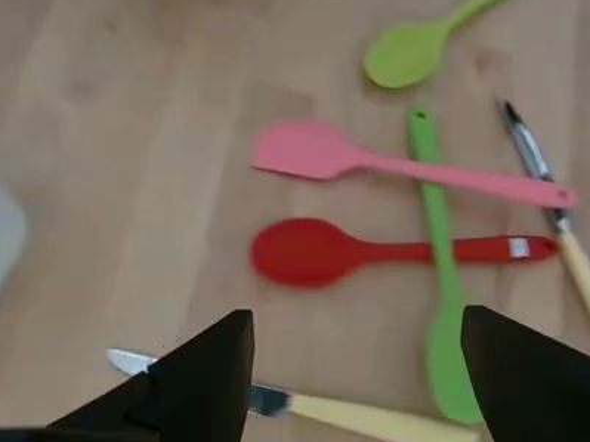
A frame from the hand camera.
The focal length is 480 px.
Prompt: From the camera, how far is the cream-handled knife seen at <336, 411>? A rough figure will do.
Response: ~26 centimetres

Prompt: distance from camera to the surface at <515, 377>? A rough figure will do.
Response: ~8 centimetres

Prompt: Give the 3D distance separating the cream-handled knife seen at <336, 411> and the surface at <58, 113>. A rough figure will do.
Response: ~25 centimetres

Prompt: How far do you reckon the surface at <515, 377> is from the surface at <544, 379>? A rough figure will do.
Response: ~1 centimetre

Prompt: Guess how far the surface at <281, 90> is from the lens. A rough figure will do.
Response: ~32 centimetres

Prompt: Estimate how far from the lens the surface at <58, 113> is. A rough figure will do.
Response: ~30 centimetres

Prompt: camera to the surface at <213, 336> distance pls
A rough figure will do.
Response: ~9 centimetres

